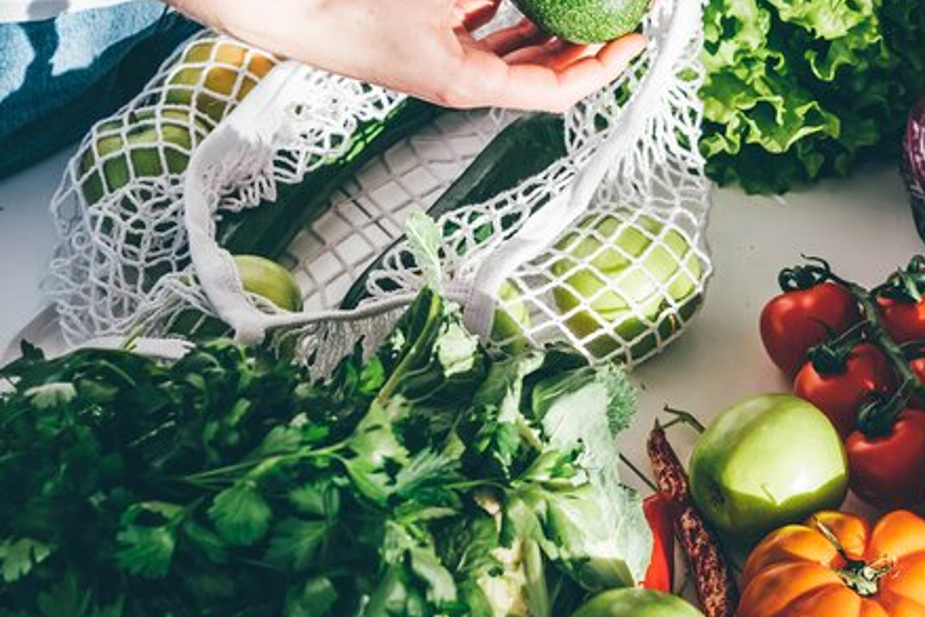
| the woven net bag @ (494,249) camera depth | 0.882m. |
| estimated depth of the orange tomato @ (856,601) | 0.828m. |
